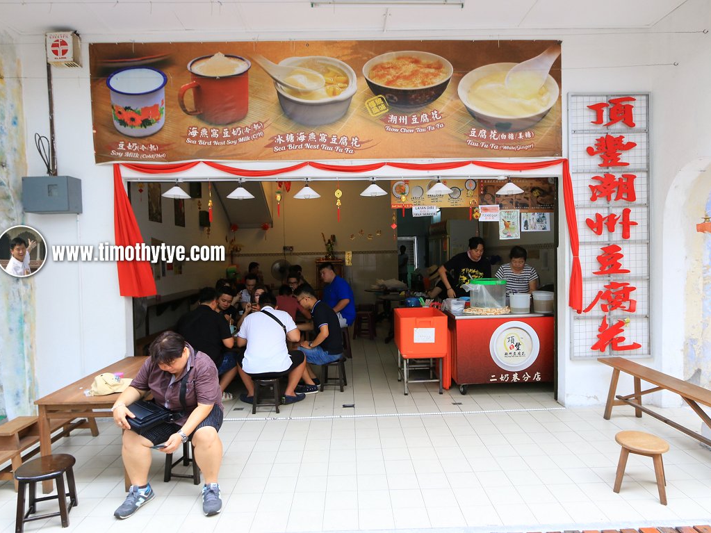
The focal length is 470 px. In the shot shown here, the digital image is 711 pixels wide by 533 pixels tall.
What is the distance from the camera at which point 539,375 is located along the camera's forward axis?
5530 mm

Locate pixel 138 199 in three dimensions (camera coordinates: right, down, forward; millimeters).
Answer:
(-2950, -907, 6429)

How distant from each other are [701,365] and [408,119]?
13.9ft

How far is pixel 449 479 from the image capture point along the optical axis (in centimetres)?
354

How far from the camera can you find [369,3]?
166 inches

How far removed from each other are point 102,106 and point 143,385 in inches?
123

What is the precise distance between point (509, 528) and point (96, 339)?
4278 millimetres

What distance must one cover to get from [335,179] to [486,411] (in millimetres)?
2945

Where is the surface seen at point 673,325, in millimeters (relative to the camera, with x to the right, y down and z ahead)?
(3348, 622, 5011)

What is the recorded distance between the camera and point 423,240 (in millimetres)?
12771

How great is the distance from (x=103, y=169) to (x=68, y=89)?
0.87 m

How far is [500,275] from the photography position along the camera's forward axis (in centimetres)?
634

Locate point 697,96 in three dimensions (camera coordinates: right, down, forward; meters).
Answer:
(3.20, -1.59, 4.46)

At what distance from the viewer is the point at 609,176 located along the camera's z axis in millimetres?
4983

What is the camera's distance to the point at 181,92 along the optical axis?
489 centimetres

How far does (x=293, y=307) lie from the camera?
6.06m

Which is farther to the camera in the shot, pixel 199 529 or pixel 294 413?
pixel 294 413

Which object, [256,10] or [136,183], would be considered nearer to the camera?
[256,10]

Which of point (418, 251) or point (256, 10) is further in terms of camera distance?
point (418, 251)

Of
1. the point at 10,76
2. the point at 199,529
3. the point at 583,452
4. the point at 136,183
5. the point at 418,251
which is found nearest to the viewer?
the point at 199,529

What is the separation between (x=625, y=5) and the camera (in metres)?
4.54

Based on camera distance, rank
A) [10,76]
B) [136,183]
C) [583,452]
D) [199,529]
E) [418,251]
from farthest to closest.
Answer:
1. [418,251]
2. [136,183]
3. [10,76]
4. [583,452]
5. [199,529]

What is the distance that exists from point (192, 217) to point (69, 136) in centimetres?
407
